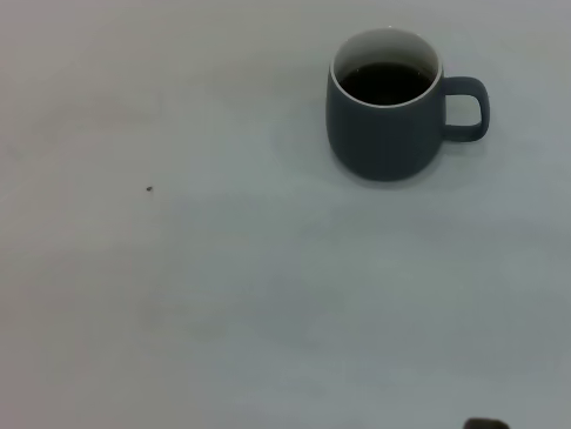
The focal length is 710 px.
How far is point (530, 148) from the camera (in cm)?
58.2
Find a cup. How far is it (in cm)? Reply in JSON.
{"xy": [388, 87], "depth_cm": 54.8}
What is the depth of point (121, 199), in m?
0.552
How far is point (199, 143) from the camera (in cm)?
57.9
